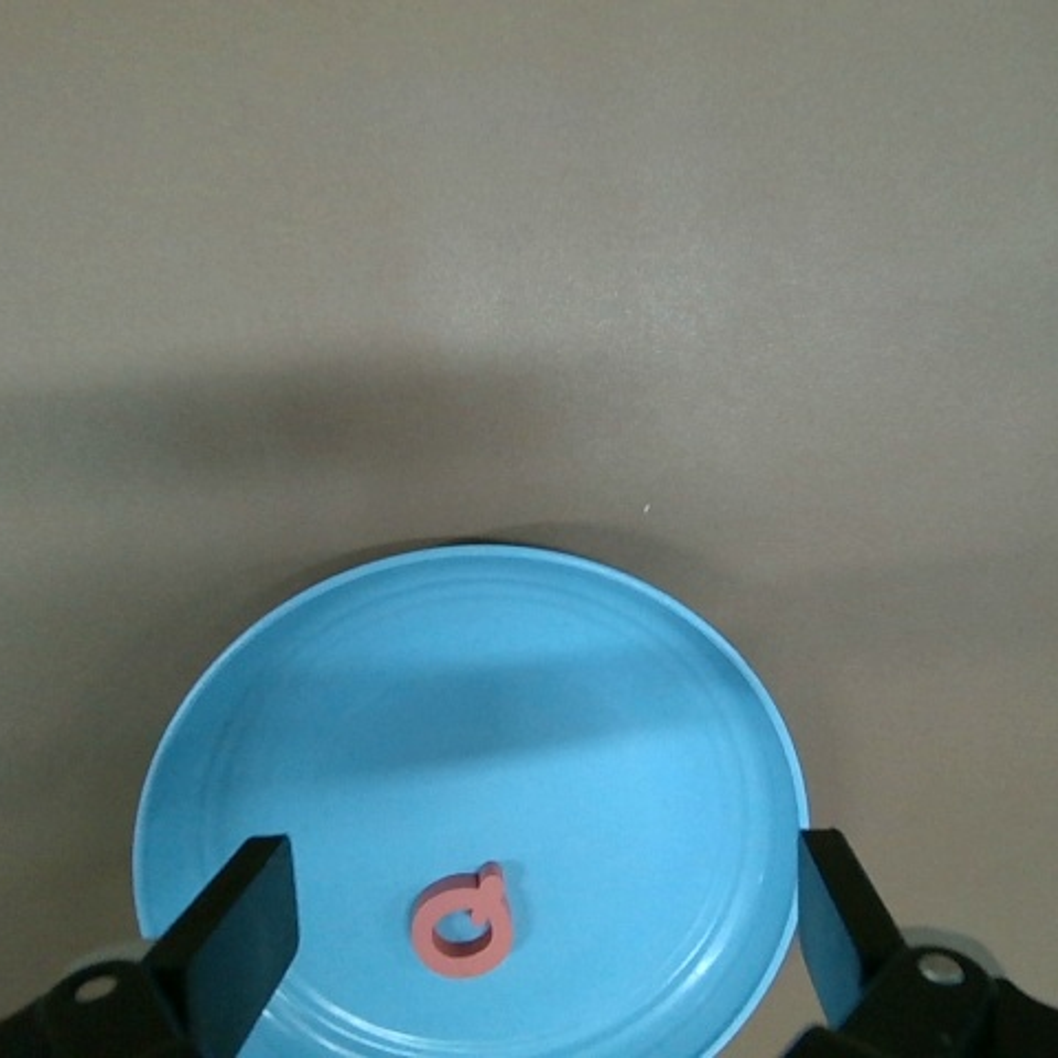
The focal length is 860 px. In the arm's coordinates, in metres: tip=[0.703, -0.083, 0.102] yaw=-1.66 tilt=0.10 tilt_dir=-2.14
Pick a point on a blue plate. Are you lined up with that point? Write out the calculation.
Blue plate: at (450, 710)
Spot straight below the gripper: (535, 675)
Offset right in the image ≈ -0.026 m
Offset up in the image ≈ -0.010 m
Image right, in the arm's axes = (cos(yaw), sin(yaw)) = (cos(-1.66), sin(-1.66)) = (-0.089, -0.996)
Image up, in the arm's axes = (-sin(yaw), cos(yaw)) = (0.996, -0.089)
Move = offset right × image right + offset up × image up = -0.026 × (-0.089, -0.996) + (-0.010) × (0.996, -0.089) = (-0.008, 0.027) m
Goal = tip + move = (0.703, -0.083) + (-0.008, 0.027) = (0.695, -0.056) m
Distance to move = √((-0.008)² + 0.027²) = 0.028 m
Lined up (within 0.02 m)? 0.028 ≥ 0.02, so no
